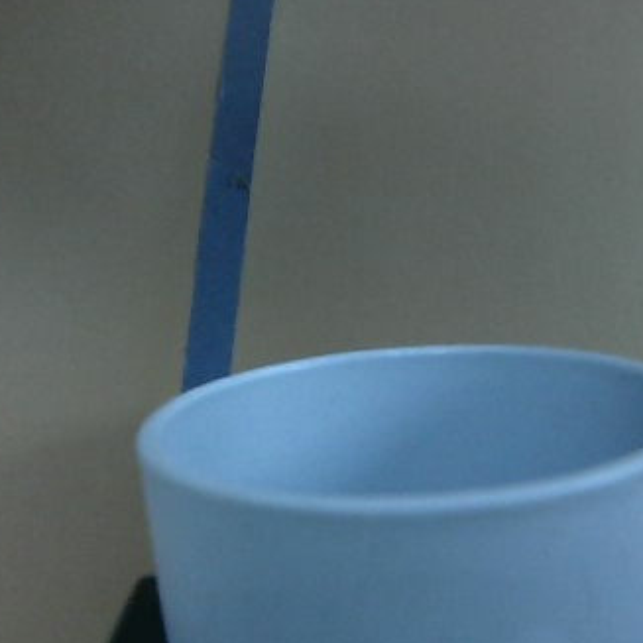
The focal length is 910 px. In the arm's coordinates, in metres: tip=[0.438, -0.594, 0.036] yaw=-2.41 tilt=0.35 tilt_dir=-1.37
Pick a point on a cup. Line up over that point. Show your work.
Cup: at (419, 545)
Spot straight below the gripper: (420, 607)
Gap right in the image ~ -0.012 m
Gap up in the image ~ 0.015 m
Image right, in the arm's axes = (cos(yaw), sin(yaw)) = (cos(-2.41), sin(-2.41)) = (-0.744, -0.668)
Image up, in the arm's axes = (-sin(yaw), cos(yaw)) = (0.668, -0.744)
Move = gap right * image right + gap up * image up = -0.012 * (-0.744, -0.668) + 0.015 * (0.668, -0.744) = (0.019, -0.003) m
New position = tip + move = (0.438, -0.594) + (0.019, -0.003) = (0.457, -0.597) m
Distance to move = sqrt(0.019**2 + (-0.003)**2) = 0.019 m
Already lined up (within 0.02 m)? 0.019 < 0.02, so yes
